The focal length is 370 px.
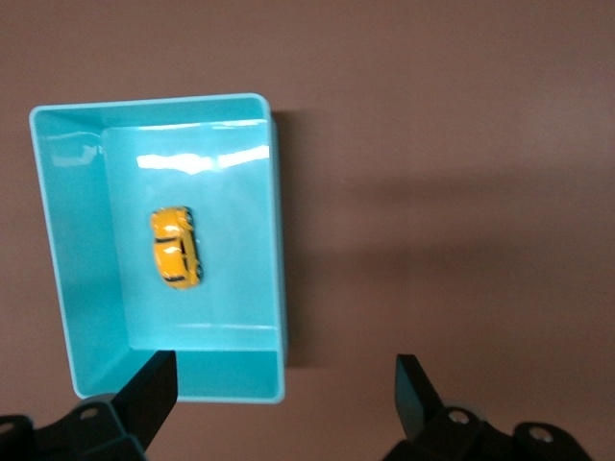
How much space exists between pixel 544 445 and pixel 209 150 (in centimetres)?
44.2

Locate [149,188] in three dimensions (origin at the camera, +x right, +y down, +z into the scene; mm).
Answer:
(-207, -59, 476)

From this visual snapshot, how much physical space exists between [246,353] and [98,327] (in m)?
0.185

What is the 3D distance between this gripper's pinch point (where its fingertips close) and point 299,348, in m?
0.344

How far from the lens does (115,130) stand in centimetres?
46.5

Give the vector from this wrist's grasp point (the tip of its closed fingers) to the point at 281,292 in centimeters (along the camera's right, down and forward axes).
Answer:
(-2.3, 0.3, 25.8)

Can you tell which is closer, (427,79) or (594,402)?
(427,79)

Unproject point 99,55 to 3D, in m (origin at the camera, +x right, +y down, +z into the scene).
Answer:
(-0.257, -0.219, 0.449)

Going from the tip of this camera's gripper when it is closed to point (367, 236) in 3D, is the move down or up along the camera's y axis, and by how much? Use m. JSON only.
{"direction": "up", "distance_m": 0.060}

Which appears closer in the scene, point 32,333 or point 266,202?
point 266,202

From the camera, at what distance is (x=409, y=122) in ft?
1.436

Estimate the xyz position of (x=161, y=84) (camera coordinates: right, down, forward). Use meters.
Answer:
(-0.181, -0.182, 0.450)

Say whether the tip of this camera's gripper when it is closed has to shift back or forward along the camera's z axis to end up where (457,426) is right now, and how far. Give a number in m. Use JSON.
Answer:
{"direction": "back", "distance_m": 0.063}

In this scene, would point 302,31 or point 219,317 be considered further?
point 219,317

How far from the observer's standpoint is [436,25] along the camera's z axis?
0.417 m

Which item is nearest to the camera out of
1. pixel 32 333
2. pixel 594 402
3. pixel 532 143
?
pixel 532 143

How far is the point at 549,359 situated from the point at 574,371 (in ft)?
0.116

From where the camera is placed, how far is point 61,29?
0.447 meters

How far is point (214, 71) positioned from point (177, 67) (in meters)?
0.046

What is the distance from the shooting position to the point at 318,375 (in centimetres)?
50.2

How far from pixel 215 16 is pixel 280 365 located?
0.405 metres

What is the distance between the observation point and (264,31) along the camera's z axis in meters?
0.431

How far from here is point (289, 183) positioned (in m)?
0.460

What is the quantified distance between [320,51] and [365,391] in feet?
1.427

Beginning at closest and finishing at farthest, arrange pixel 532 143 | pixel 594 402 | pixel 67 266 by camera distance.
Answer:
pixel 67 266, pixel 532 143, pixel 594 402

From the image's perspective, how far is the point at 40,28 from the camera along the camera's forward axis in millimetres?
448

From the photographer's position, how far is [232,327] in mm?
500
